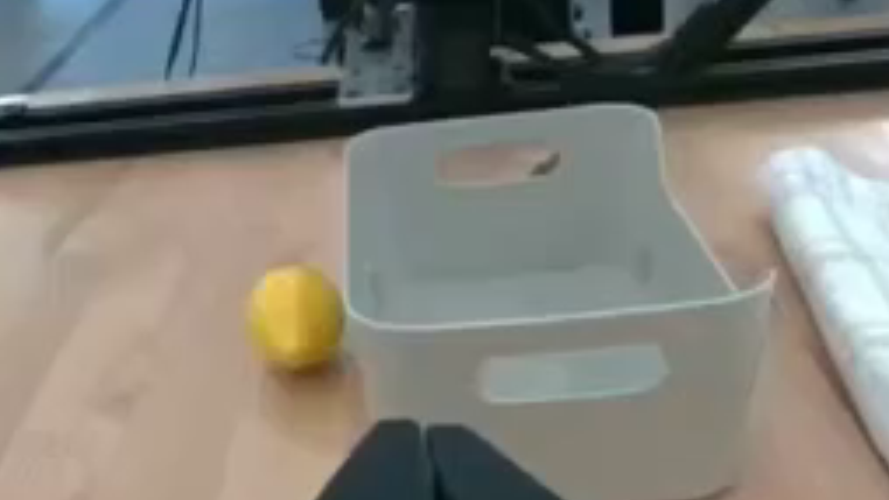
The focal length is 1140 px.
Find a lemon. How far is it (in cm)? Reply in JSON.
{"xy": [295, 312], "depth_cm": 47.4}
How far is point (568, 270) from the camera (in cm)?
52.9
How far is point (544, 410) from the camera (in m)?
0.365
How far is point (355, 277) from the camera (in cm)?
40.6
